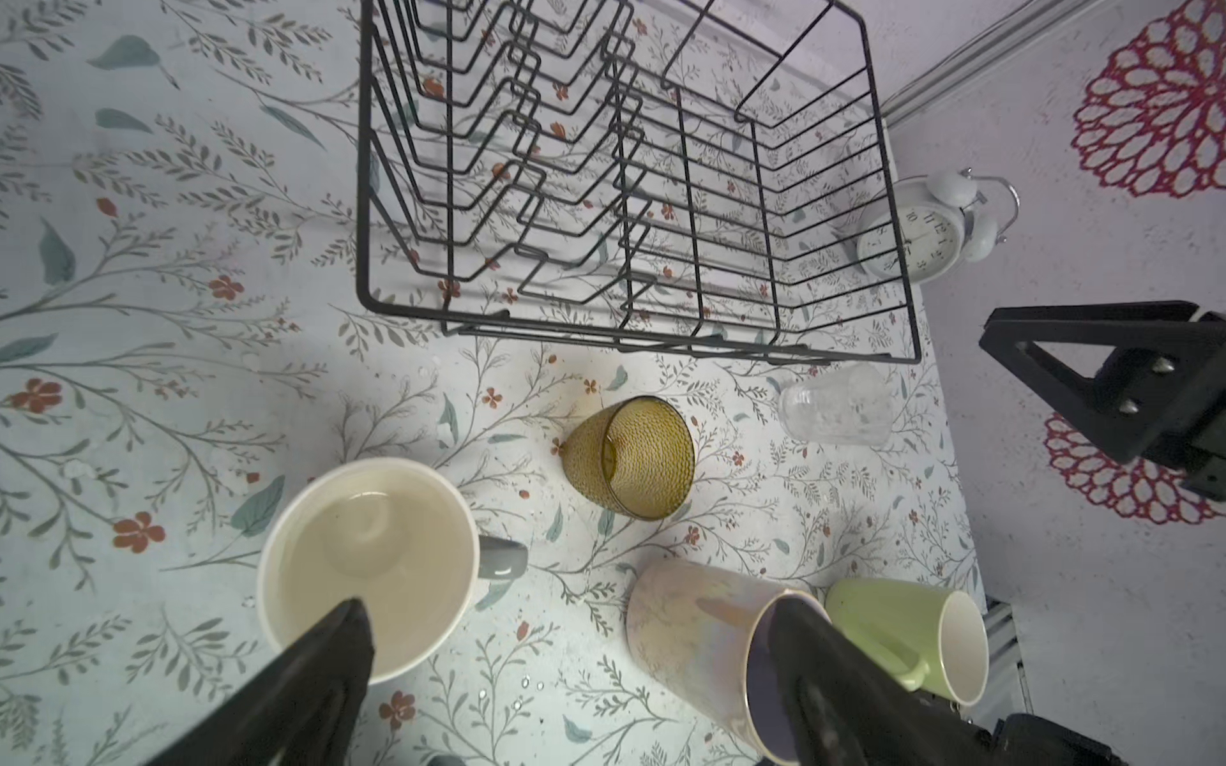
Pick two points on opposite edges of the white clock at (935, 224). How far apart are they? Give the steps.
Real size ≈ 11.0 cm
Edges: (917, 176), (952, 266)
Size in pixels = √((952 - 917)² + (266 - 176)²) = 97 px
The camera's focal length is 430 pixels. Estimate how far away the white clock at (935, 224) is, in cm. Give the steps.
Depth = focal length · real size / size in pixels = 430 · 11.0 / 97 = 48.8 cm
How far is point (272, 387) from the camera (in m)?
0.243
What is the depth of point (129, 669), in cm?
20.0
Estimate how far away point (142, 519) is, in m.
0.211
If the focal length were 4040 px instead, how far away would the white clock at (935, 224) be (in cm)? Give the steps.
Depth = focal length · real size / size in pixels = 4040 · 11.0 / 97 = 458.1 cm
